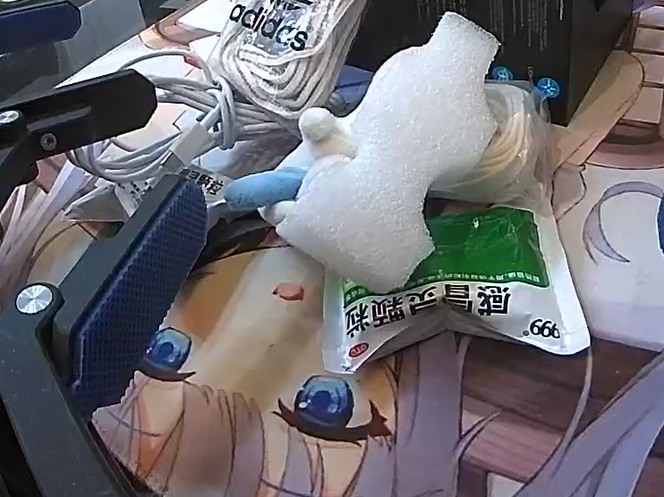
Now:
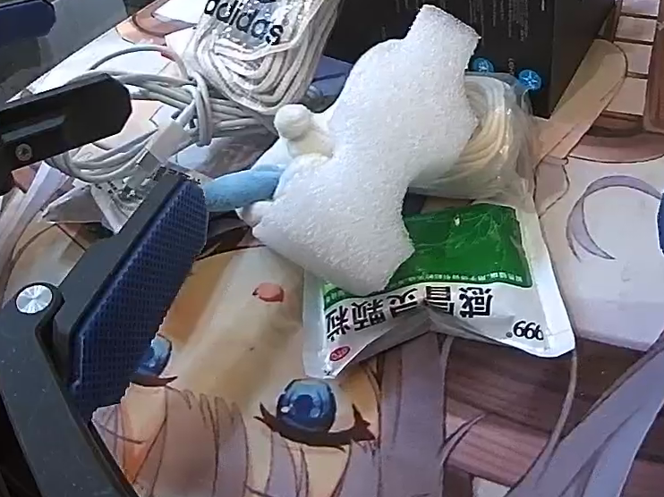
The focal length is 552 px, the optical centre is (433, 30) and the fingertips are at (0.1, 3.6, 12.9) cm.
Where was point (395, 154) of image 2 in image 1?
[417, 155]
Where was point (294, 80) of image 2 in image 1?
[318, 86]
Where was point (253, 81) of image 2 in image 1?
[277, 86]
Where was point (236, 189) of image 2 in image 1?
[260, 190]
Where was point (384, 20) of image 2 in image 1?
[406, 29]
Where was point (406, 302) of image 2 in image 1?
[425, 300]
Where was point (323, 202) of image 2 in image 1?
[345, 200]
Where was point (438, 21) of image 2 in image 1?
[459, 27]
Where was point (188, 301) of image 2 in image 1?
[208, 300]
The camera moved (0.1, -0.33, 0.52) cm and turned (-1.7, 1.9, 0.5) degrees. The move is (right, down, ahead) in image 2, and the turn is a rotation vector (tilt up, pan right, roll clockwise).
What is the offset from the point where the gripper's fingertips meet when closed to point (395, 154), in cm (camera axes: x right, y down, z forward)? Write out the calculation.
Same point in image 1: (417, 155)
Lens distortion: small
Without the rotation = (417, 155) rotated by (1.7, -1.9, -0.5) degrees = (400, 138)
Parallax in y = 138 - 154 = -16 px
Pixels from centre = 138 - 30 = 108 px
Depth = (focal length × move down - pixels from centre × move ahead) / parallax = (552 × (-0.33) - 108 × 0.52) / (-16) = (-182.16 - 56.16) / (-16) = -238.32 / (-16) = 14.9 cm
Right of the camera = (x - centre x) × depth / focal length = (395 - 433) × 14.9 / 552 = -1.0 cm
Down from the camera = (y - centre y) × depth / focal length = (154 - 30) × 14.9 / 552 = 3.3 cm
From the fingertips = (right, down, depth) - fingertips = (-1.0, 3.3, 14.9) - (0.1, 3.6, 12.9) = (-1.1, -0.3, 2.0) cm
Would closing now pinch that exact spot? no
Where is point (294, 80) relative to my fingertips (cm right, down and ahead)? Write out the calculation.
Same point in image 1: (318, 86)
Lens distortion: small
Without the rotation = (318, 86) rotated by (1.7, -1.9, -0.5) degrees = (300, 71)
Parallax in y = 71 - 80 = -9 px, too small to triangulate
Depth by eye ≈ 20.6 cm
Right of the camera = (x - centre x) × depth / focal length = (294 - 433) × 20.6 / 552 = -5.2 cm
Down from the camera = (y - centre y) × depth / focal length = (80 - 30) × 20.6 / 552 = 1.9 cm
From the fingertips = (right, down, depth) - fingertips = (-5.2, 1.9, 20.6) - (0.1, 3.6, 12.9) = (-5.3, -1.7, 7.7) cm
Would closing now pinch that exact spot? no
